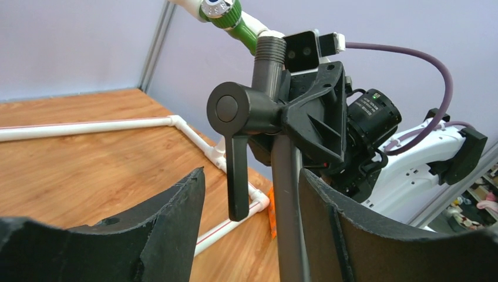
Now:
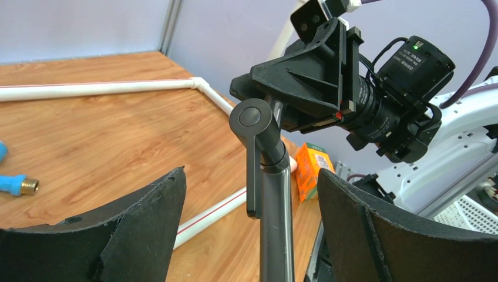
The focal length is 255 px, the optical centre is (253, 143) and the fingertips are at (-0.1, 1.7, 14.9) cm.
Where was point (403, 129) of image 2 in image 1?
[355, 169]
